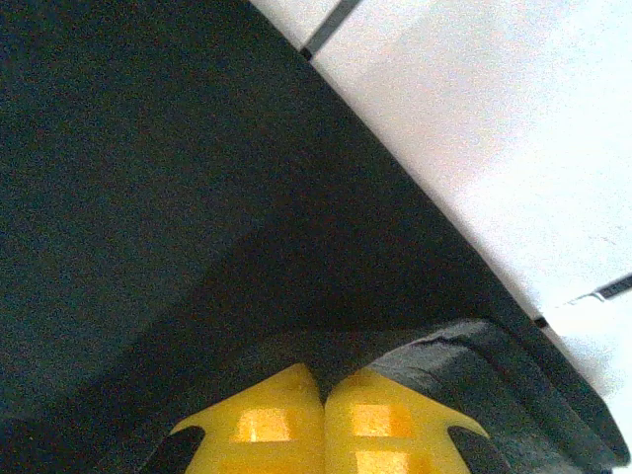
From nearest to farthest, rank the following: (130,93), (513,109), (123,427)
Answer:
(513,109) < (130,93) < (123,427)

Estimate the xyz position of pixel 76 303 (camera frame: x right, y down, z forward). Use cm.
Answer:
(-8.9, 2.3, 14.4)

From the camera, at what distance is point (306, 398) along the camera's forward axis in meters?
0.07

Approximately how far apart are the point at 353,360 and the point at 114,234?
95 millimetres

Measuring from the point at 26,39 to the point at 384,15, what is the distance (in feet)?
0.37

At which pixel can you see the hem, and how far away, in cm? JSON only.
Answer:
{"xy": [444, 237], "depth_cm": 10.8}

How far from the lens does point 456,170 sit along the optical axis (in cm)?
10.3

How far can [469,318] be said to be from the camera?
11.0 centimetres

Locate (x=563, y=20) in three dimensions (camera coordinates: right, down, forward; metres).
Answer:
(0.053, -0.047, 0.083)

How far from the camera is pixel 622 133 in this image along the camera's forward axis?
0.09 meters

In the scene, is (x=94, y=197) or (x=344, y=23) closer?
(x=344, y=23)

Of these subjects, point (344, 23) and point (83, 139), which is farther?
point (83, 139)

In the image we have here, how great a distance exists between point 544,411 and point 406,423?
6.9 cm

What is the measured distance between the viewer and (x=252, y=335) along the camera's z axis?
0.420ft

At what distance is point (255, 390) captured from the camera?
0.08 m

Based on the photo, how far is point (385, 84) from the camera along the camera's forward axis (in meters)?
0.10

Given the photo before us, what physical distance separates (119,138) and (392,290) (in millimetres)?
99

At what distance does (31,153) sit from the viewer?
13.4 cm
